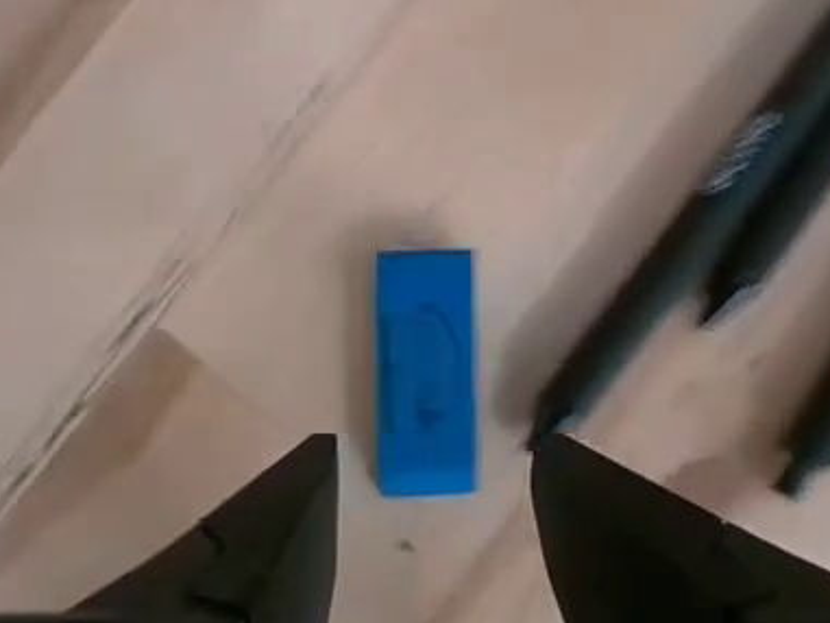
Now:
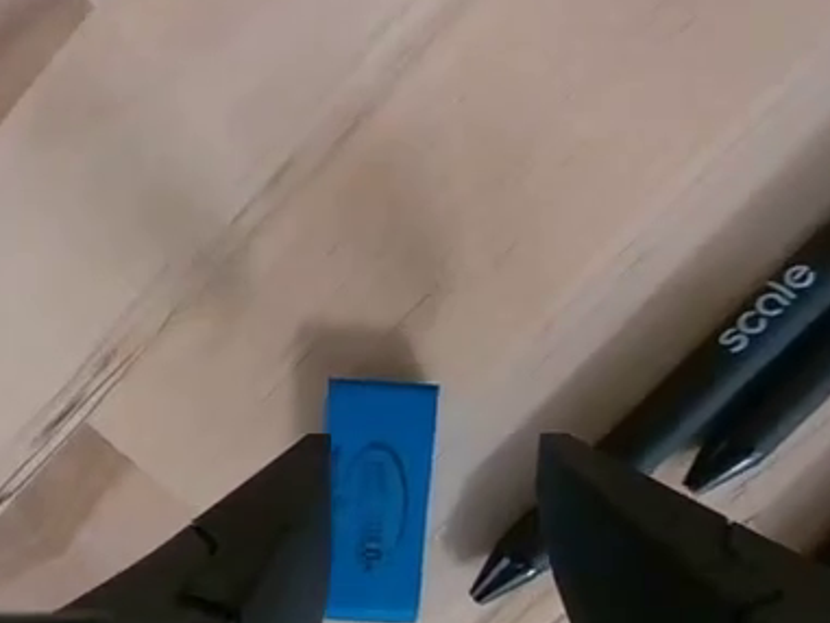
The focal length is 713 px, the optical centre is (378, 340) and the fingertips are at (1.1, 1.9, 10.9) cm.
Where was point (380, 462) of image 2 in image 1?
[430, 323]
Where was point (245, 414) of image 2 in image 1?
[303, 299]
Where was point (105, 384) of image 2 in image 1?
[174, 287]
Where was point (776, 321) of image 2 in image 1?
[753, 163]
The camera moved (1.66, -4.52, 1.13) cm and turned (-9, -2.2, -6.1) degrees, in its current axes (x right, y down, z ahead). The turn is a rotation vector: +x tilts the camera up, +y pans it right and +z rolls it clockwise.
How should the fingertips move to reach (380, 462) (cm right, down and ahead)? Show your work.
Same point in image 1: (430, 323)
Lens distortion: small
Without the rotation = (430, 323) rotated by (9, 2.2, 6.1) degrees = (466, 217)
Shift in y = 217 - 462 = -245 px
Pixels from centre = 217 - 340 = -123 px
Depth = (focal length * move down - pixels from centre * move ahead) / shift = (713 * (-4.52) - (-123) * 1.13) / (-245) = (-3222.76 - (-138.99)) / (-245) = -3083.77 / (-245) = 12.6 cm
Right of the camera = (x - centre x) * depth / focal length = (380 - 378) * 12.6 / 713 = 0.0 cm
Down from the camera = (y - centre y) * depth / focal length = (462 - 340) * 12.6 / 713 = 2.2 cm
Offset = (right, down, depth) - fingertips = (0.0, 2.2, 12.6) - (1.1, 1.9, 10.9) = (-1.1, 0.3, 1.7) cm
Between the fingers? maybe
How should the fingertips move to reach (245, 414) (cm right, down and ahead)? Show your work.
Same point in image 1: (303, 299)
Lens distortion: small
Without the rotation = (303, 299) rotated by (9, 2.2, 6.1) degrees = (340, 179)
Shift in y = 179 - 414 = -235 px
Pixels from centre = 179 - 340 = -161 px
Depth = (focal length * move down - pixels from centre * move ahead) / shift = (713 * (-4.52) - (-161) * 1.13) / (-235) = (-3222.76 - (-181.93)) / (-235) = -3040.83 / (-235) = 12.9 cm
Right of the camera = (x - centre x) * depth / focal length = (245 - 378) * 12.9 / 713 = -2.4 cm
Down from the camera = (y - centre y) * depth / focal length = (414 - 340) * 12.9 / 713 = 1.3 cm
Offset = (right, down, depth) - fingertips = (-2.4, 1.3, 12.9) - (1.1, 1.9, 10.9) = (-3.5, -0.6, 2.0) cm
Between the fingers? no
